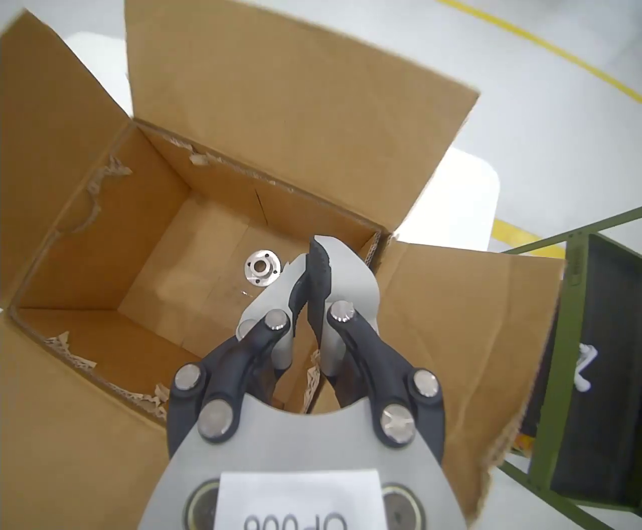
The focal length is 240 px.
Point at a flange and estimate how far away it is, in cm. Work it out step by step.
Position in the image: (261, 267)
Endpoints: (247, 280), (276, 256)
Apparent size = sqrt((276 - 247)^2 + (280 - 256)^2) = 38 px
Actual size ≈ 5.7 cm
Depth = focal length * actual size / apparent size = 240 * 5.7 / 38 = 36.0 cm
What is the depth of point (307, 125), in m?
0.197
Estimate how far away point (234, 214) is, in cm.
39.4
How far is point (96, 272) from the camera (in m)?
0.289
